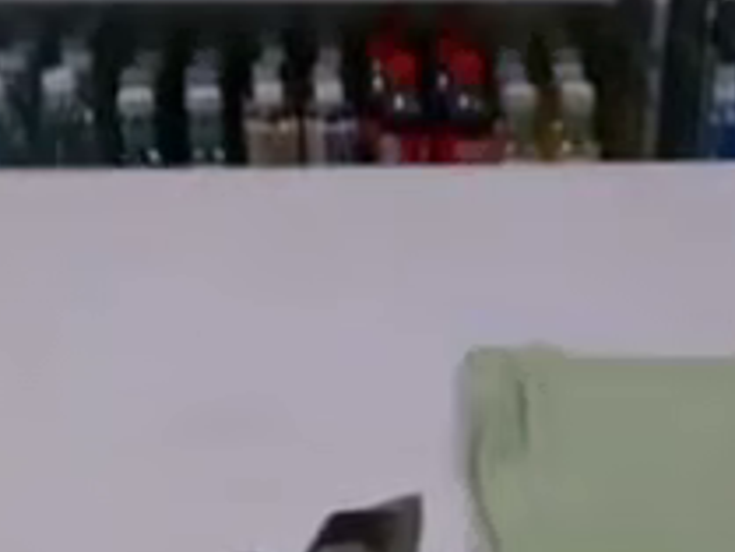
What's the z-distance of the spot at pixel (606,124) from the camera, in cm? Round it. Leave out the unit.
139
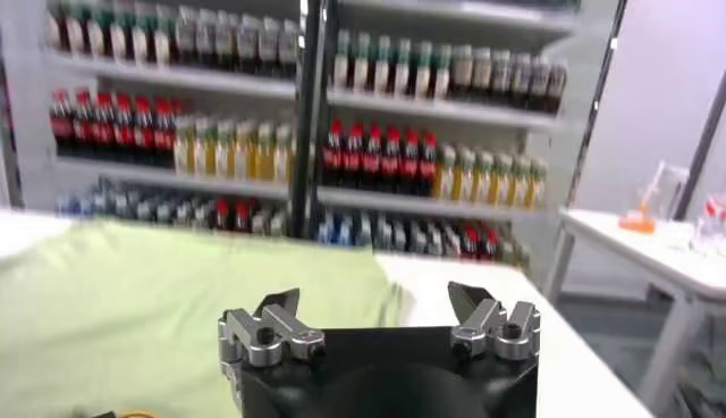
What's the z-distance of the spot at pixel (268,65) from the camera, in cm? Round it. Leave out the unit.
125
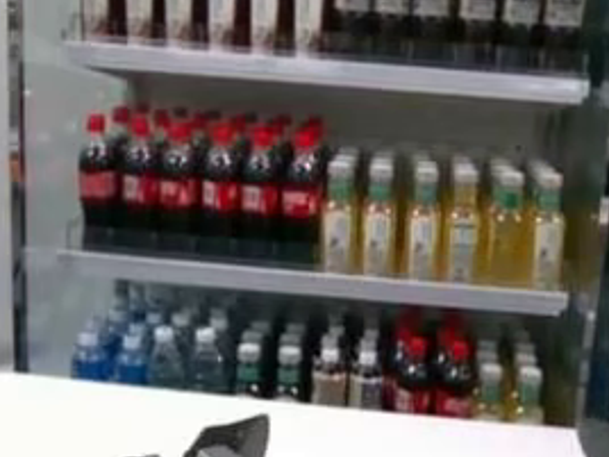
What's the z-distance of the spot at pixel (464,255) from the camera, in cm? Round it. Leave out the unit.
127
